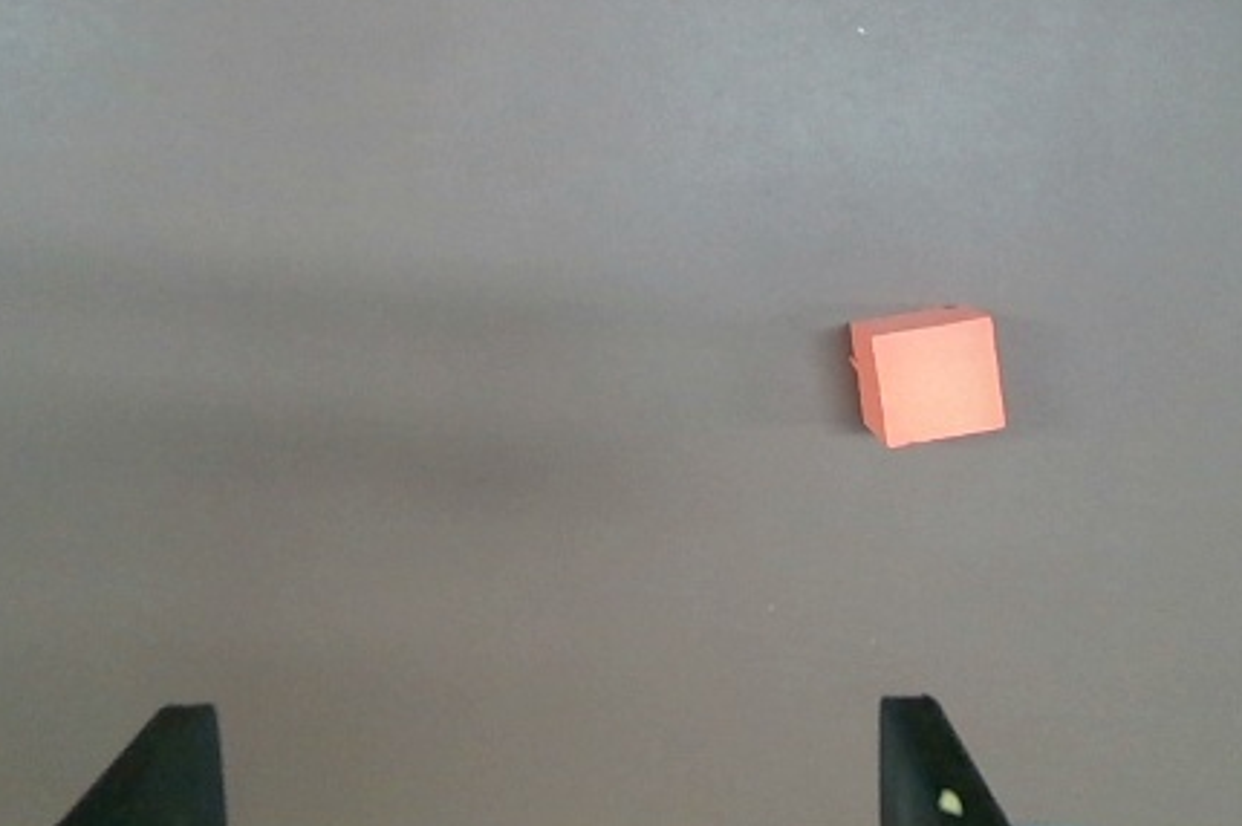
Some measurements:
Q1. What distance separates the orange block @ x=925, y=362 from the camera? (in cm)
A1. 56.3 centimeters

Q2. Planning a pinch grasp on the orange block @ x=925, y=362: how wide is it? (in cm)
A2. 6.9 centimeters

